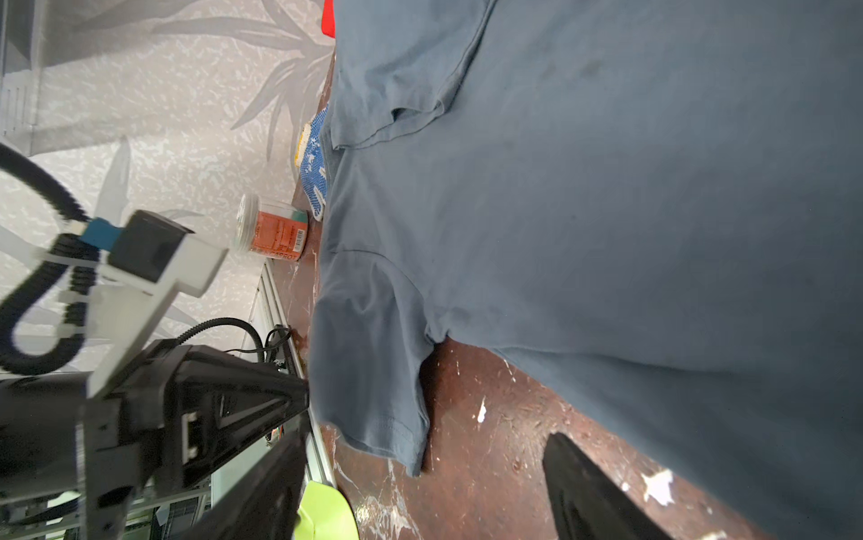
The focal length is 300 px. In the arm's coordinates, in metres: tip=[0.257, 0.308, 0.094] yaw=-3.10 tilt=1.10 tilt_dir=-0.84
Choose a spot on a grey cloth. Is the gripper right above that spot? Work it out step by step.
Grey cloth: at (612, 223)
Spot straight below the gripper: (552, 417)
Gap right in the picture ≈ 0.040 m
Gap up in the picture ≈ 0.078 m
Picture right, in the arm's axes = (cos(yaw), sin(yaw)) = (cos(-3.10), sin(-3.10)) = (-0.999, -0.042)
Picture up, in the arm's axes = (-sin(yaw), cos(yaw)) = (0.042, -0.999)
Move = gap right × picture right + gap up × picture up = 0.040 × (-0.999, -0.042) + 0.078 × (0.042, -0.999) = (-0.037, -0.080) m
New position = tip + move = (0.257, 0.308) + (-0.037, -0.080) = (0.220, 0.228) m
Length of the move = √((-0.037)² + (-0.080)²) = 0.088 m
Lined up (within 0.02 m)? 0.088 ≥ 0.02, so no
